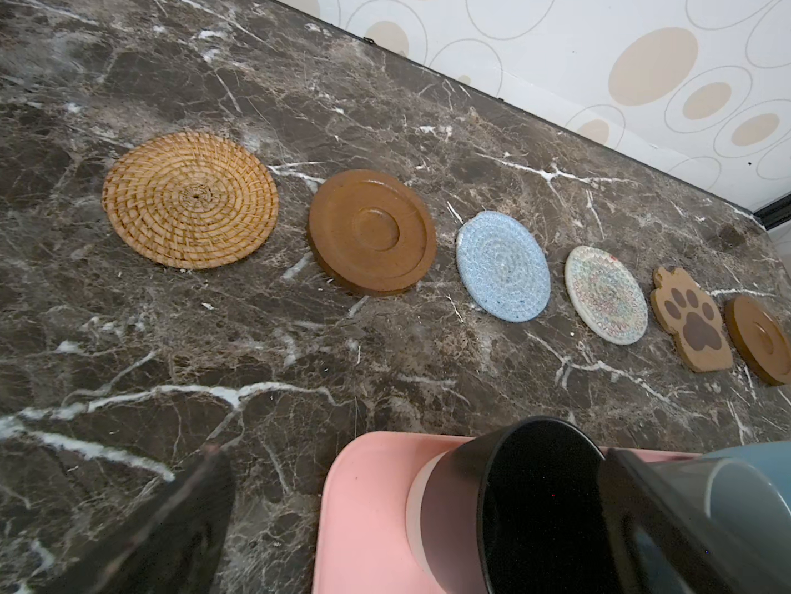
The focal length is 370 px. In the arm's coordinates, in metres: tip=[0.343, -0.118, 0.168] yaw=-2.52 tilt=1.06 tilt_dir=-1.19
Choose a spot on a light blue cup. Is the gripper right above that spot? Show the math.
Light blue cup: at (790, 470)
Where the gripper would land: (304, 494)
Gap right in the image: about 0.299 m
Gap up in the image: about 0.010 m
Image right, in the arm's axes = (cos(yaw), sin(yaw)) = (cos(-2.52), sin(-2.52)) = (-0.813, -0.582)
Image up, in the arm's axes = (-sin(yaw), cos(yaw)) = (0.582, -0.813)
Move = gap right * image right + gap up * image up = 0.299 * (-0.813, -0.582) + 0.010 * (0.582, -0.813) = (-0.237, -0.182) m
New position = tip + move = (0.343, -0.118) + (-0.237, -0.182) = (0.106, -0.300) m
Distance to move = sqrt((-0.237)^2 + (-0.182)^2) = 0.299 m
Lined up (within 0.02 m)? 0.299 >= 0.02, so no
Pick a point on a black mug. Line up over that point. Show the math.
Black mug: at (528, 460)
Where the gripper would land: (304, 494)
Gap right in the image: about 0.108 m
Gap up in the image: about 0.014 m
Image right, in the arm's axes = (cos(yaw), sin(yaw)) = (cos(-2.52), sin(-2.52)) = (-0.813, -0.582)
Image up, in the arm's axes = (-sin(yaw), cos(yaw)) = (0.582, -0.813)
Move = gap right * image right + gap up * image up = 0.108 * (-0.813, -0.582) + 0.014 * (0.582, -0.813) = (-0.080, -0.074) m
New position = tip + move = (0.343, -0.118) + (-0.080, -0.074) = (0.263, -0.192) m
Distance to move = sqrt((-0.080)^2 + (-0.074)^2) = 0.109 m
Lined up before the move (within 0.02 m)? 0.109 >= 0.02, so no
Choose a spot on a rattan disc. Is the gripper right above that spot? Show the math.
Rattan disc: at (191, 194)
Where the gripper would land: (304, 494)
Gap right in the image: about -0.105 m
Gap up in the image: about 0.170 m
Image right, in the arm's axes = (cos(yaw), sin(yaw)) = (cos(-2.52), sin(-2.52)) = (-0.813, -0.582)
Image up, in the arm's axes = (-sin(yaw), cos(yaw)) = (0.582, -0.813)
Move = gap right * image right + gap up * image up = -0.105 * (-0.813, -0.582) + 0.170 * (0.582, -0.813) = (0.184, -0.077) m
New position = tip + move = (0.343, -0.118) + (0.184, -0.077) = (0.527, -0.195) m
Distance to move = sqrt(0.184^2 + (-0.077)^2) = 0.199 m
Lined up (within 0.02 m)? 0.199 >= 0.02, so no
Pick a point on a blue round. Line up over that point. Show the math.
Blue round: at (502, 261)
Where the gripper would land: (304, 494)
Gap right in the image: about 0.156 m
Gap up in the image: about 0.178 m
Image right, in the arm's axes = (cos(yaw), sin(yaw)) = (cos(-2.52), sin(-2.52)) = (-0.813, -0.582)
Image up, in the arm's axes = (-sin(yaw), cos(yaw)) = (0.582, -0.813)
Move = gap right * image right + gap up * image up = 0.156 * (-0.813, -0.582) + 0.178 * (0.582, -0.813) = (-0.023, -0.236) m
New position = tip + move = (0.343, -0.118) + (-0.023, -0.236) = (0.320, -0.354) m
Distance to move = sqrt((-0.023)^2 + (-0.236)^2) = 0.237 m
Lined up before the move (within 0.02 m)? 0.237 >= 0.02, so no
